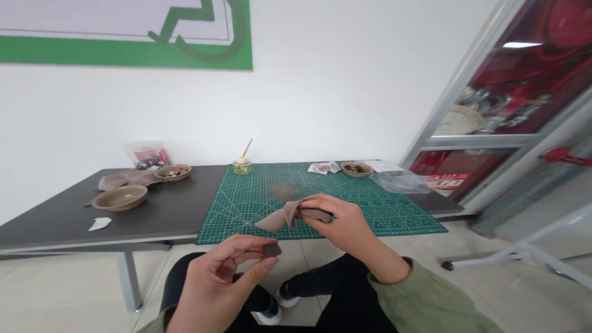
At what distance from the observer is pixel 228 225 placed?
39.0cm

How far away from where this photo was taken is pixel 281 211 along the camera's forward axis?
279 mm

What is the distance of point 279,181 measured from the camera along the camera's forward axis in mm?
599

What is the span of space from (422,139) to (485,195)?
95.8 cm

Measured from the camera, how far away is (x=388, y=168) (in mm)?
693

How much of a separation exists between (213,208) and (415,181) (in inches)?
26.25

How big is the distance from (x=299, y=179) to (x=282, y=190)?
0.326 ft

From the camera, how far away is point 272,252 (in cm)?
19.7

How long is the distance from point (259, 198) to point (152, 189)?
1.117ft

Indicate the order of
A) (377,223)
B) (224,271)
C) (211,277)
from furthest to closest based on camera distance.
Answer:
(377,223), (224,271), (211,277)

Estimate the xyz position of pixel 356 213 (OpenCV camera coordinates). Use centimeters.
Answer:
(8.7, 9.2, 25.5)

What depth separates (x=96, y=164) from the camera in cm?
70.4

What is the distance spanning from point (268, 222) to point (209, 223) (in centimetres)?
21.1

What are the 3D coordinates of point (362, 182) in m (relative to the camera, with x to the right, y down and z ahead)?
(0.233, 0.077, 0.630)

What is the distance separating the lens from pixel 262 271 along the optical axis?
0.615 feet

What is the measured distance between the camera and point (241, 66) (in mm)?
498

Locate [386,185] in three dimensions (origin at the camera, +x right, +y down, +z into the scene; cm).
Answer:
(29.7, 8.5, 59.9)

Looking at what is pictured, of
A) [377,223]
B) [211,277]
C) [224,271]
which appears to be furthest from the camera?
[377,223]

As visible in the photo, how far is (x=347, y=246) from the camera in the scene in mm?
250

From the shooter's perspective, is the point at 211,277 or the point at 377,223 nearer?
the point at 211,277

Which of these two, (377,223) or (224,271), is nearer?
(224,271)

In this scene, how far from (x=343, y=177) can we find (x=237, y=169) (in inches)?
15.72
